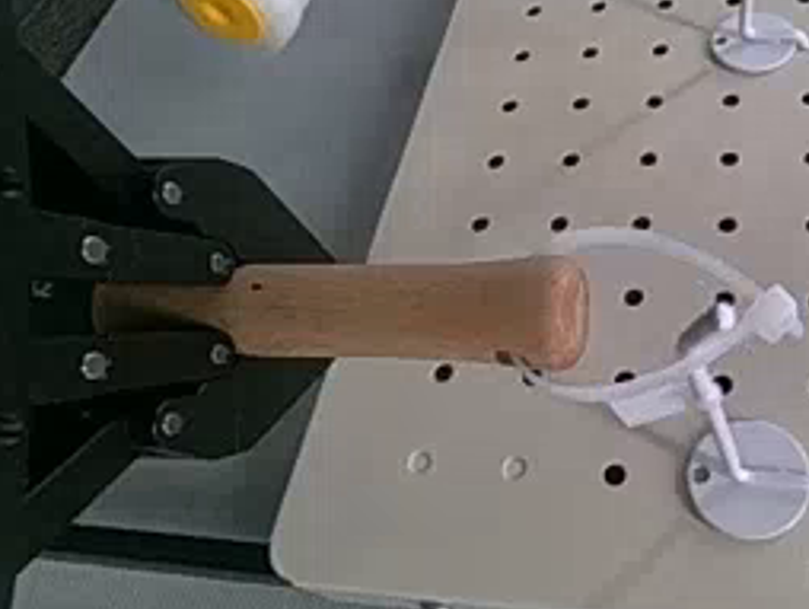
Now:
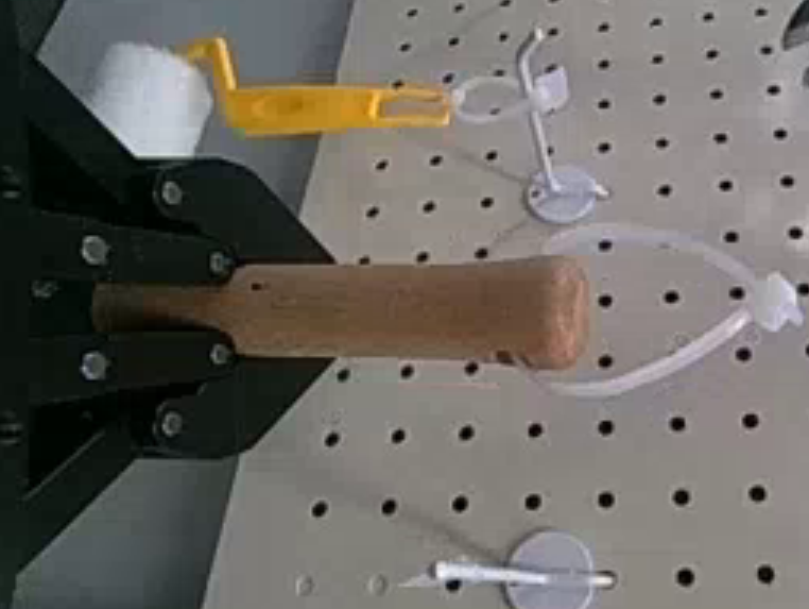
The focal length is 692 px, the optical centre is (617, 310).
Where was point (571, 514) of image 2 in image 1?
[775, 404]
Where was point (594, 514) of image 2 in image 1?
[806, 405]
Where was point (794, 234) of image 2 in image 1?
out of view
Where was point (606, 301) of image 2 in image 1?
out of view
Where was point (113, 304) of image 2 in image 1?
on the gripper
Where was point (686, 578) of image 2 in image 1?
out of view
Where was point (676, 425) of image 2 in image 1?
out of view
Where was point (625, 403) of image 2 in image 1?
out of view
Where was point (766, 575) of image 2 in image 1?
out of view
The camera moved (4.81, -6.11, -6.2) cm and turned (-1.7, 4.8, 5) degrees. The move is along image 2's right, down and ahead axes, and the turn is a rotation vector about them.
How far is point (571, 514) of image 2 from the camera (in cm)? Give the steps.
Same point in image 1: (775, 404)
Lens distortion: small
With the camera's turn undone = (775, 404) rotated by (1.7, -4.8, -5) degrees = (721, 371)
Parallax in x = 721 - 571 = 150 px
Pixels from centre = 721 - 617 = 104 px
Depth = (focal length * move right - pixels from centre * move ahead) / parallax = (692 * 4.81 - 104 * (-6.2)) / 150 = (3328.52 - (-644.8)) / 150 = 3973.32 / 150 = 26.5 cm
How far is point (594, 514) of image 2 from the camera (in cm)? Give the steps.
Same point in image 1: (806, 405)
Lens distortion: small
With the camera's turn undone = (806, 405) rotated by (1.7, -4.8, -5) degrees = (751, 369)
Parallax in x = 751 - 594 = 157 px
Pixels from centre = 751 - 617 = 134 px
Depth = (focal length * move right - pixels from centre * move ahead) / parallax = (692 * 4.81 - 134 * (-6.2)) / 157 = (3328.52 - (-830.8)) / 157 = 4159.32 / 157 = 26.5 cm
